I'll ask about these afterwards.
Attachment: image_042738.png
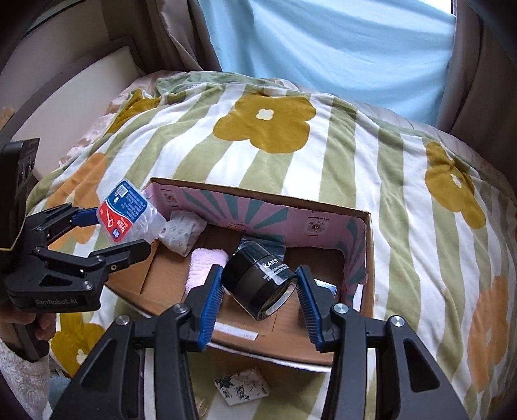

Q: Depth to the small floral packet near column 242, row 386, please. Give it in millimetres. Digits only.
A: 188
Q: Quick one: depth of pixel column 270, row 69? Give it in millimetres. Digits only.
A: 723
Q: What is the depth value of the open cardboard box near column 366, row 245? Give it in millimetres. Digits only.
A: 188
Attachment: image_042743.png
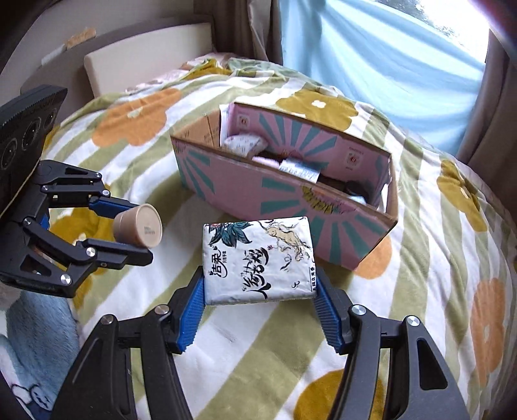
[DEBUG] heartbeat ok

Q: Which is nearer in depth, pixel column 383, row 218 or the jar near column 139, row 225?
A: jar near column 139, row 225
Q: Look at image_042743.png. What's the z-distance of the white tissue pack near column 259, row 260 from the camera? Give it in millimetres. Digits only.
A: 103
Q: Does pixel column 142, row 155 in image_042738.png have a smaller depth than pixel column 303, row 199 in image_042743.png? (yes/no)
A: No.
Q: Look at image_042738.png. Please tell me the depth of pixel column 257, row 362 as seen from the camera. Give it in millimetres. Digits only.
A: 214
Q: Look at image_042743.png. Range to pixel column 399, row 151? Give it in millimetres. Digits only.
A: 456
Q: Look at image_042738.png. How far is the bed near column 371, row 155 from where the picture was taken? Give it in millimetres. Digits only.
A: 397
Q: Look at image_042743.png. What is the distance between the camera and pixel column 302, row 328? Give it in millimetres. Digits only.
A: 210
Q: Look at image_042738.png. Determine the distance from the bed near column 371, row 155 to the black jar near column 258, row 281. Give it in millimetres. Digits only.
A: 444
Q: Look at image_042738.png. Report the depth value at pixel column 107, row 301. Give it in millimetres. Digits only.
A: 261
